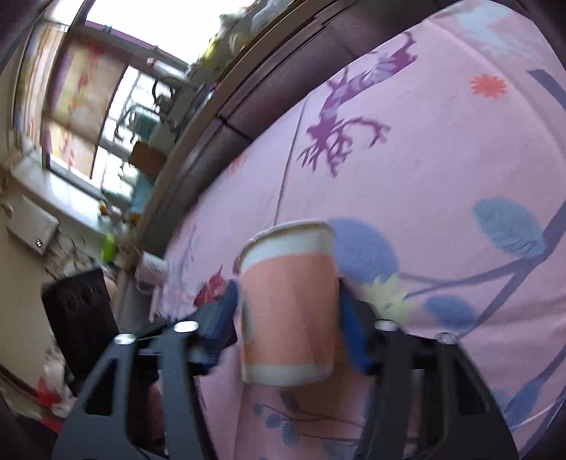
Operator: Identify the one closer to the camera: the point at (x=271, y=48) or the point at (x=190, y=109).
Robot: The point at (x=271, y=48)
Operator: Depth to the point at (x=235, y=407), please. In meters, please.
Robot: Roughly 0.14 m
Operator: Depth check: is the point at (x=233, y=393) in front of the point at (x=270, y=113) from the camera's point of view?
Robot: Yep
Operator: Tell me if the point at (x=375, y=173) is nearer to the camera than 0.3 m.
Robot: Yep
